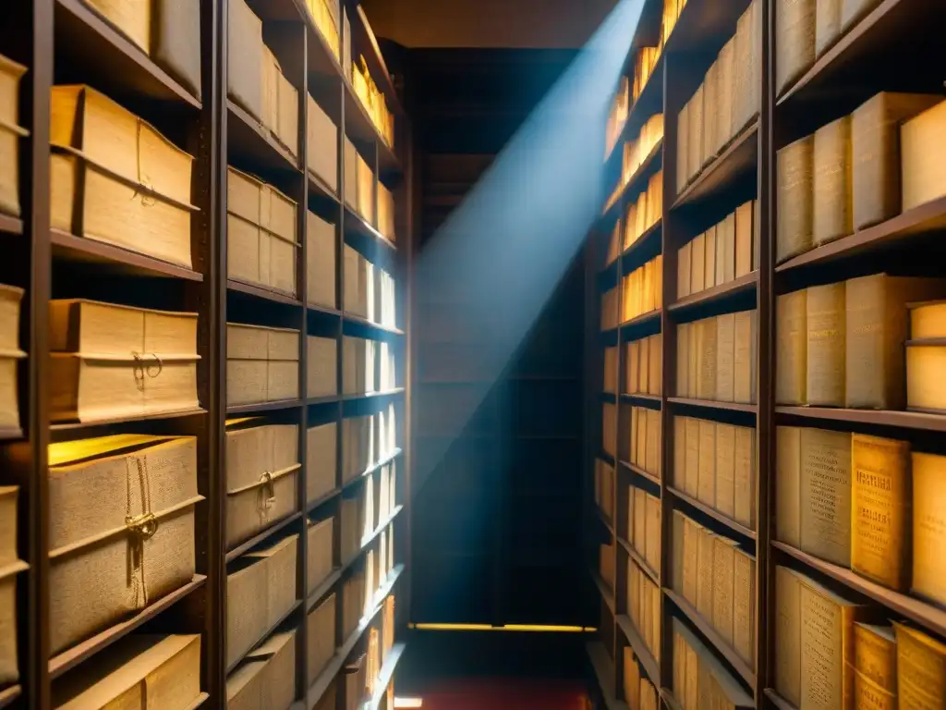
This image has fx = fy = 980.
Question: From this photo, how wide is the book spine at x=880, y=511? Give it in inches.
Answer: 4.5in

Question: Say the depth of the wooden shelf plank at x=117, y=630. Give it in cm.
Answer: 199.8cm

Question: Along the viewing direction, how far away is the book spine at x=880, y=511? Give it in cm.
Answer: 196.7cm

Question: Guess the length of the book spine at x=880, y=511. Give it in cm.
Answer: 29.7cm

